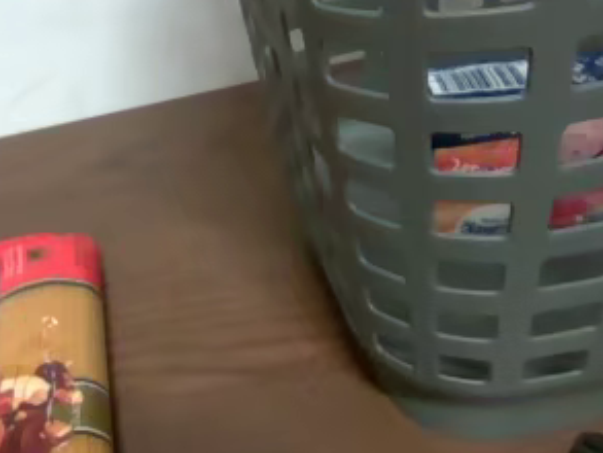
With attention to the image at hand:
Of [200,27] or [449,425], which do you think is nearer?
[449,425]

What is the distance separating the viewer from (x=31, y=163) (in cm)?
53.8

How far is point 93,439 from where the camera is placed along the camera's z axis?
257mm

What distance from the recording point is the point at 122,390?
321mm

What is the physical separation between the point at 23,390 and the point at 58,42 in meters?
0.382

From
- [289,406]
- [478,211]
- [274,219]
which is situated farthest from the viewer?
[274,219]

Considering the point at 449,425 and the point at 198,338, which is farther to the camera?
the point at 198,338

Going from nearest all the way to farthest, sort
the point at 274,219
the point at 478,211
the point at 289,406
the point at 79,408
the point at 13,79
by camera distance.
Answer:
the point at 478,211 < the point at 79,408 < the point at 289,406 < the point at 274,219 < the point at 13,79

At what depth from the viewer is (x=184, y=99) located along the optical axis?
60.9 cm

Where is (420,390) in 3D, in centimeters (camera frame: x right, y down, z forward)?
(4.7, 6.7, 28.6)

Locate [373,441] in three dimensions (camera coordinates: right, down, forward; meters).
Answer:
(0.029, 0.090, 0.290)

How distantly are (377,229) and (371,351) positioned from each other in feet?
0.253

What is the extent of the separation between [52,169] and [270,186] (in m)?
0.189

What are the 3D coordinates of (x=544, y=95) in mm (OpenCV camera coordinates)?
(57, -32, 178)

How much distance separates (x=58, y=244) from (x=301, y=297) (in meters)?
0.141

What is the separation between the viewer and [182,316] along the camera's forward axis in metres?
0.364

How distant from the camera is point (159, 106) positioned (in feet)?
1.989

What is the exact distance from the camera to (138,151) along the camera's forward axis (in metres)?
0.535

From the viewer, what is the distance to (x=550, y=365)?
27.3cm

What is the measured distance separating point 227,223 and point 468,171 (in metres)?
0.258

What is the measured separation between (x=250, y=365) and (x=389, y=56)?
0.198 m

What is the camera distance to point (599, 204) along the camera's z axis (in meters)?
0.219

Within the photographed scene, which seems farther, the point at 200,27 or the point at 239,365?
the point at 200,27
